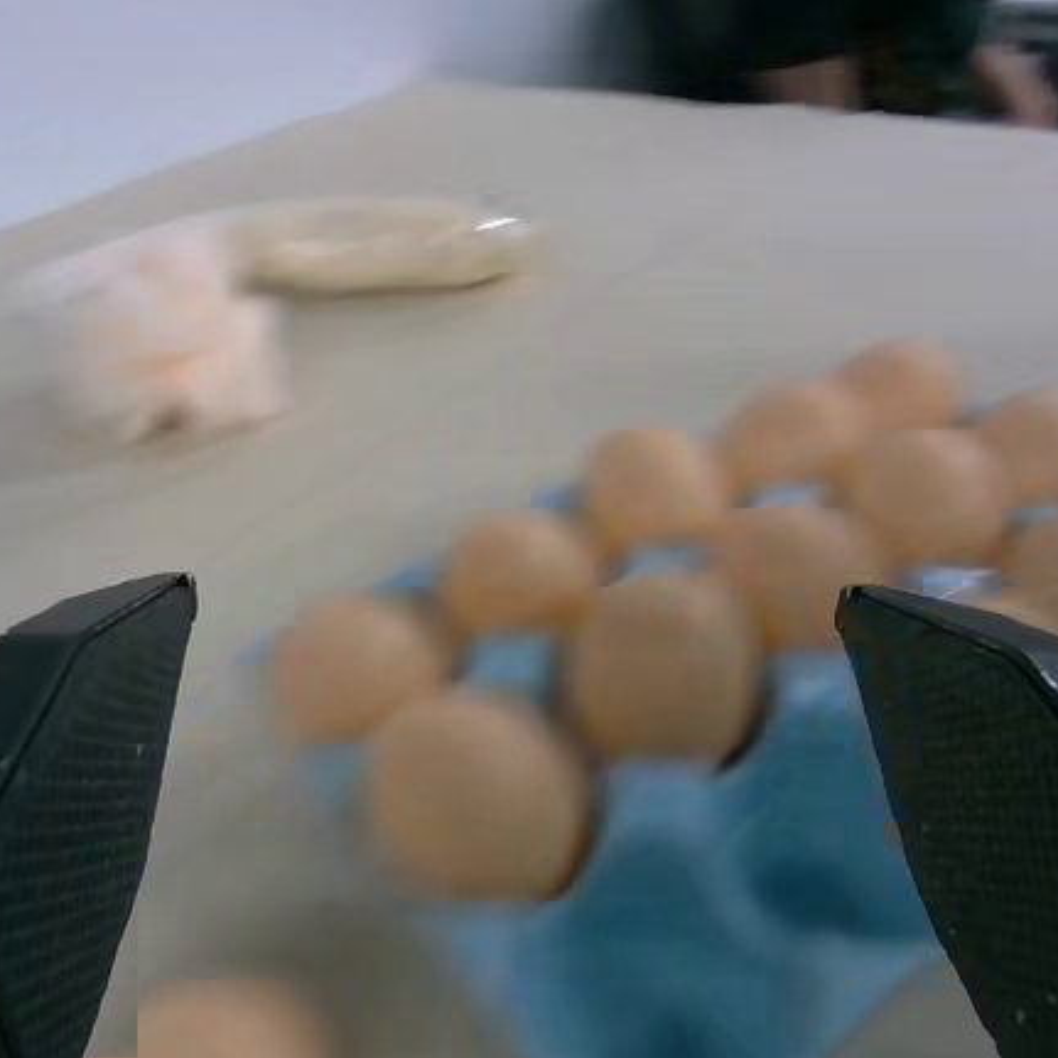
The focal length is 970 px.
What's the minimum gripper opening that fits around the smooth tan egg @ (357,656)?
3.7 cm
